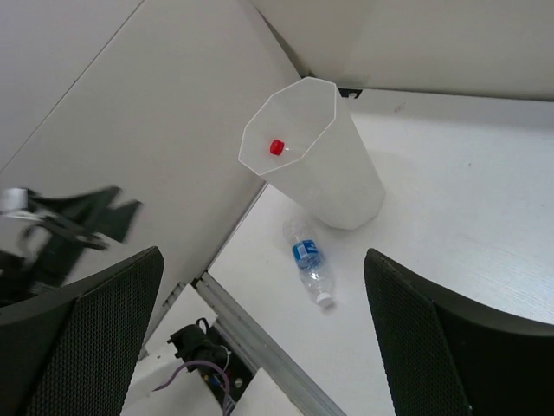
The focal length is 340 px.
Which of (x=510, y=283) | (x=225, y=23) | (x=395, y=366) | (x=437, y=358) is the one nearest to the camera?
(x=437, y=358)

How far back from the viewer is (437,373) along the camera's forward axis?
0.265 ft

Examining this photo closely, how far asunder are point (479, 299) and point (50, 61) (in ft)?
2.985

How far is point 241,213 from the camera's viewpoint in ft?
3.622

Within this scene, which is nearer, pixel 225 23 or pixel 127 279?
pixel 127 279

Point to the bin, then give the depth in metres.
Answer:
(338, 182), 0.625 metres

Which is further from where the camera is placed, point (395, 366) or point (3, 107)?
point (3, 107)

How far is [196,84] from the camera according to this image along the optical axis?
87.0 cm

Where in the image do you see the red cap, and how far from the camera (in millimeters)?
(276, 147), 726 millimeters

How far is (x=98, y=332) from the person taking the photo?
96mm

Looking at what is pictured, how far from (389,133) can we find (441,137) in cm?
13.0

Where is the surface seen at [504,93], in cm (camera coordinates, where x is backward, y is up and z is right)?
(-69.5, 24.9, 47.1)

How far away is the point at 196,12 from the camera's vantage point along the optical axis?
80.8 centimetres

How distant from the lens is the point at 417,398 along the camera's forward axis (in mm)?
92

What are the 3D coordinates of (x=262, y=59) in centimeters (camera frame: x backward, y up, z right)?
(-96.4, 43.9, -4.2)

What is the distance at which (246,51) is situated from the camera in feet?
3.030

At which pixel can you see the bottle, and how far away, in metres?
[309, 260], 0.754 metres

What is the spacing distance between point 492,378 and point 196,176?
947 mm

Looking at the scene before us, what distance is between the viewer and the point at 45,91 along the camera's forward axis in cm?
67.8

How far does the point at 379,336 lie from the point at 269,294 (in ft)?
2.369
